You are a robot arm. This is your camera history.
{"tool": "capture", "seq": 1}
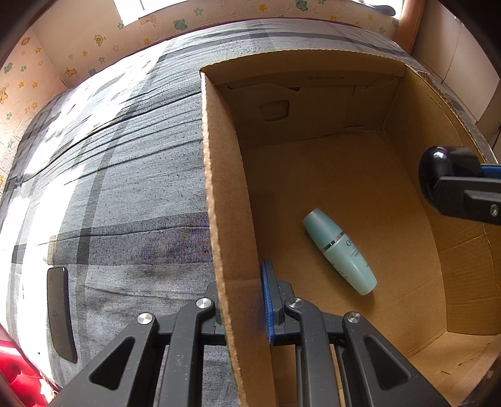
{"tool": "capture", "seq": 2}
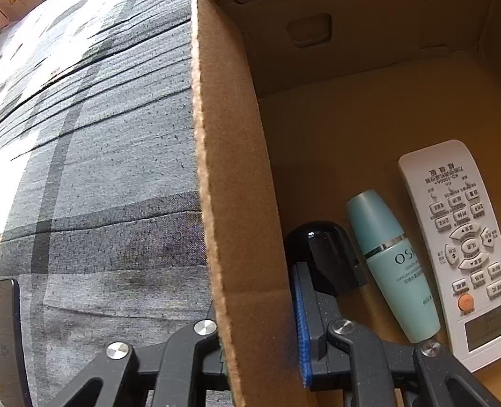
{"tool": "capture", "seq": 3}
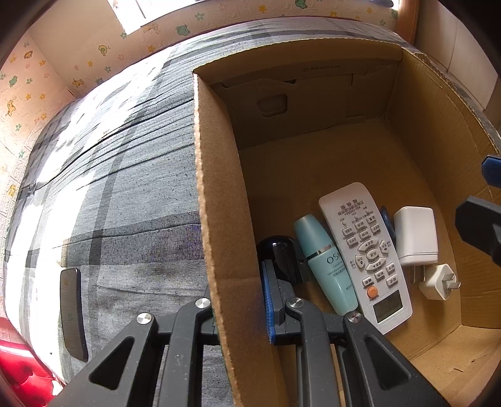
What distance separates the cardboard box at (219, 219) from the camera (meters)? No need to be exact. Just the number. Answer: 0.08
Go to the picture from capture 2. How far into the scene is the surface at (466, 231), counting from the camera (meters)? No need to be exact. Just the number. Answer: 0.12
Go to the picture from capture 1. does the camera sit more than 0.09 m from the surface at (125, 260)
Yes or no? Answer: yes
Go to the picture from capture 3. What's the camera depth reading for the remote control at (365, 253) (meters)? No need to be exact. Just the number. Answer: 0.13
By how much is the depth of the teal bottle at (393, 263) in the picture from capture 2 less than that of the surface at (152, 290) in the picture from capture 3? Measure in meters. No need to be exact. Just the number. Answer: 0.05
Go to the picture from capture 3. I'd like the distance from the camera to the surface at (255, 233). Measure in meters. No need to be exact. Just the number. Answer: 0.18
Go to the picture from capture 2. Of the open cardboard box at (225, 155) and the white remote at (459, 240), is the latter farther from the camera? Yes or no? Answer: yes
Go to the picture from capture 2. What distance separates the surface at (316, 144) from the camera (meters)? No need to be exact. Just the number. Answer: 0.19
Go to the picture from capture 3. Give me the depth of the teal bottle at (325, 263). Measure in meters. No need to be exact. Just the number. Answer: 0.13
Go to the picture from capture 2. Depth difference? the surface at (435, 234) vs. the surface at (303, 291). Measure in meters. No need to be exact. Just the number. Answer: 0.03
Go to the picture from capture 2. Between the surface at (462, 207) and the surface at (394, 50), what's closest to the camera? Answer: surface at (462, 207)
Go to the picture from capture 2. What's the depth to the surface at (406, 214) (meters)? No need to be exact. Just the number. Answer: 0.15
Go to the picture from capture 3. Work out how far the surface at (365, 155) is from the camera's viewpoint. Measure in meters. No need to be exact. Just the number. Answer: 0.18
